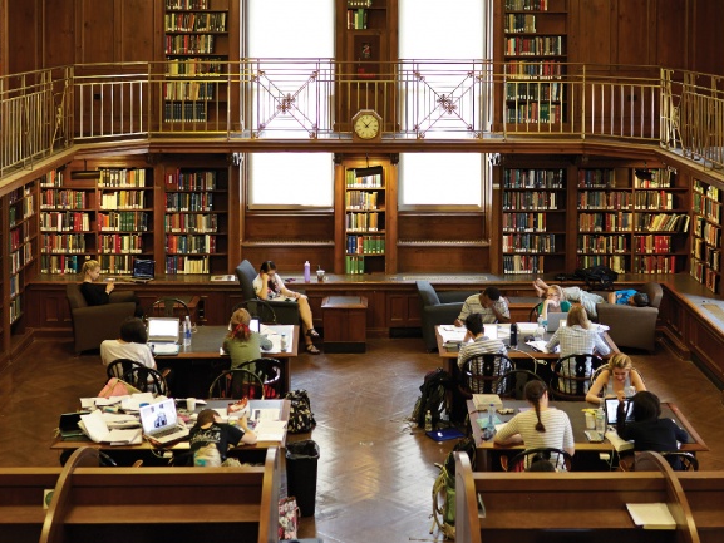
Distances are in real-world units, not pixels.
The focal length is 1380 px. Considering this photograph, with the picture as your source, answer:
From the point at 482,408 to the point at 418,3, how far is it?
23.7ft

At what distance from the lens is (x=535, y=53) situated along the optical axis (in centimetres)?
1532

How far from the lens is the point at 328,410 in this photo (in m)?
12.0

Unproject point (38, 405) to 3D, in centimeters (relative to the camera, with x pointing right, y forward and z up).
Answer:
(-284, 1212, -118)

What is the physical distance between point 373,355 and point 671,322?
315 centimetres

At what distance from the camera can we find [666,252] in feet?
50.0

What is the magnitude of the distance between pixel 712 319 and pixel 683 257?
8.21ft

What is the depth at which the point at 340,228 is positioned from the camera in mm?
15172

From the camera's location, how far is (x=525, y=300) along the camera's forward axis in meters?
14.3

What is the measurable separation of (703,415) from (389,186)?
472cm

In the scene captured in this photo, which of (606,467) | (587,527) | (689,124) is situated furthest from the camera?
(689,124)

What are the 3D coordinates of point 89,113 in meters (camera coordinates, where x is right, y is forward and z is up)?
(-3.04, 15.40, 1.76)

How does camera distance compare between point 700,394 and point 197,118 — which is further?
point 197,118

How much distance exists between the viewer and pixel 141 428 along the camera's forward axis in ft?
29.7

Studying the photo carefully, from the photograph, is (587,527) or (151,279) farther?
(151,279)

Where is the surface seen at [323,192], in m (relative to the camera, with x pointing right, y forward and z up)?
(-0.44, 15.78, 0.90)

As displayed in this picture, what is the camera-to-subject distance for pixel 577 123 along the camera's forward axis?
15385mm

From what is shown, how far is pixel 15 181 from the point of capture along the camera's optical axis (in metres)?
11.9

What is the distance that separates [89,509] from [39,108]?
7.61 metres

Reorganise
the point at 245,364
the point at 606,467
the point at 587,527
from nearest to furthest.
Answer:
1. the point at 587,527
2. the point at 606,467
3. the point at 245,364

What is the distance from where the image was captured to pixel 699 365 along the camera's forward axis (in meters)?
13.3

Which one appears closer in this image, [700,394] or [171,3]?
[700,394]

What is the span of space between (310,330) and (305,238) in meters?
1.84
